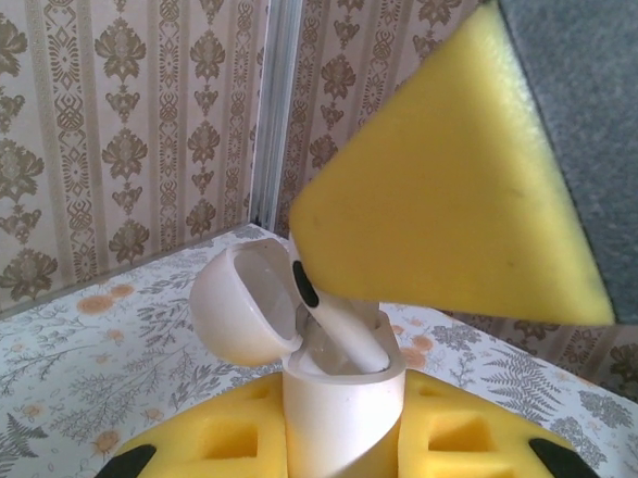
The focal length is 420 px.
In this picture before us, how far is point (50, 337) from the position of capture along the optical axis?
1.590 feet

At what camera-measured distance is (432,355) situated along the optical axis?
0.56 m

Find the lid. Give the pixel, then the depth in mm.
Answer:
(238, 303), 64 mm

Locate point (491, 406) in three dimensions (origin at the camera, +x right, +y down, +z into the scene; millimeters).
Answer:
(31, 30, 73)

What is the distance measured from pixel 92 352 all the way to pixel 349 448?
0.49 meters

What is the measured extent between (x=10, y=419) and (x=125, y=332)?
14.0cm

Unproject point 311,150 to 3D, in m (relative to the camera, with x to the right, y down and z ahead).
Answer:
(-0.014, -0.164, 0.786)

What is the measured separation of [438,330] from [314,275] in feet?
1.93

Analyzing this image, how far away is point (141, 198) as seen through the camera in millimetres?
646

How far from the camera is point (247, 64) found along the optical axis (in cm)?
71.9

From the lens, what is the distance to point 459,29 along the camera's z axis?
1.64 inches

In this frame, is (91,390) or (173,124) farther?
(173,124)

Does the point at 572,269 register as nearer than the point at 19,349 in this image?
Yes

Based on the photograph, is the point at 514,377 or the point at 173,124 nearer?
the point at 514,377

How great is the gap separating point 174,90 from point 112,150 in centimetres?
12.6

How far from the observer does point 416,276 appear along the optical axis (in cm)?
5.2

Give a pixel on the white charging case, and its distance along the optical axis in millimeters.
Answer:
(340, 412), 67 millimeters

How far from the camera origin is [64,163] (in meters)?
0.53

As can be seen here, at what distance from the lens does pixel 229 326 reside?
6.5 cm
